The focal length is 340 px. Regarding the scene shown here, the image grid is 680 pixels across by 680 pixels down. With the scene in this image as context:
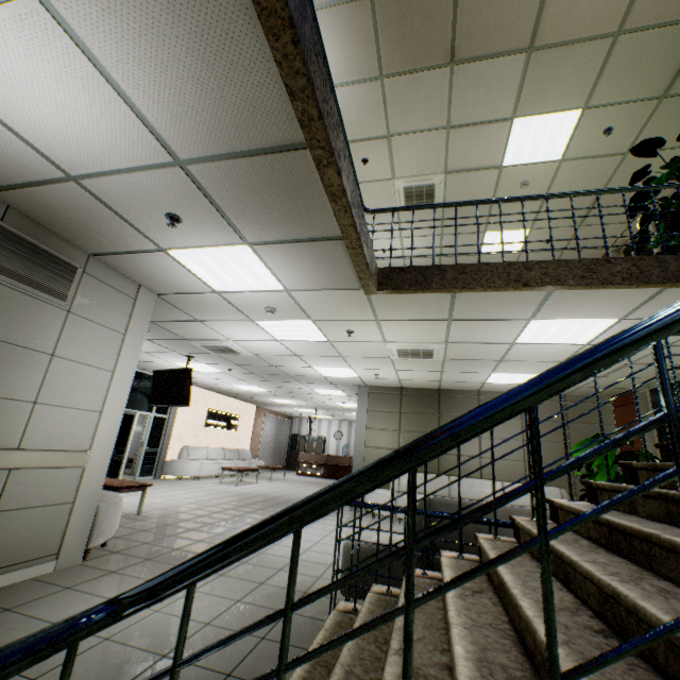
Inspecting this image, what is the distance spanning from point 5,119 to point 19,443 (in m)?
2.76

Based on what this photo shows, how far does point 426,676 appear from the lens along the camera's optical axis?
59.9 inches

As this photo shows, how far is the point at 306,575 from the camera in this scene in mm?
4066

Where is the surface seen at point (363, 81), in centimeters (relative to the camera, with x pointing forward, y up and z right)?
(518, 394, 36)

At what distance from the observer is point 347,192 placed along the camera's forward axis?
2.49 m

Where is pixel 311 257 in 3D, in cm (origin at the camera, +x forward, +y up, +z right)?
(348, 84, -29)

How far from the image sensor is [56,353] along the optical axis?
3537mm

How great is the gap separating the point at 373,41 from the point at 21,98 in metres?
4.40

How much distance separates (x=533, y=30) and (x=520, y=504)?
338 inches

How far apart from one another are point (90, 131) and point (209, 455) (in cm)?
1333

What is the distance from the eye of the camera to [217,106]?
6.54 ft

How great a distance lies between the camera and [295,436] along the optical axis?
21500 millimetres

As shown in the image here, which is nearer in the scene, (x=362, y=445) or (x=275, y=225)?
(x=275, y=225)

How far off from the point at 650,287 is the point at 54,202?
555cm

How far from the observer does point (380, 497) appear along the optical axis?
8.00 metres

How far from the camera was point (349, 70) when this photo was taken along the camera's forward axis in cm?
504

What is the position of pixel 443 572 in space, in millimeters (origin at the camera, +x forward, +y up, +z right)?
(2402, -1640, 732)

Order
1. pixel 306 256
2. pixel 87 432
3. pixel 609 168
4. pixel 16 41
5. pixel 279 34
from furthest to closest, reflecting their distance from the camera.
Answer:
pixel 609 168
pixel 87 432
pixel 306 256
pixel 16 41
pixel 279 34

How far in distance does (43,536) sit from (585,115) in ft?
29.5

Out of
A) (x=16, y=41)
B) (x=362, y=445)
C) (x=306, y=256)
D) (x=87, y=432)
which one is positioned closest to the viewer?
(x=16, y=41)

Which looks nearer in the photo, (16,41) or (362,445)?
(16,41)

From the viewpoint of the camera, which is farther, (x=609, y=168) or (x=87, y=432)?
(x=609, y=168)

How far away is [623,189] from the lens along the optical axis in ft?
12.2
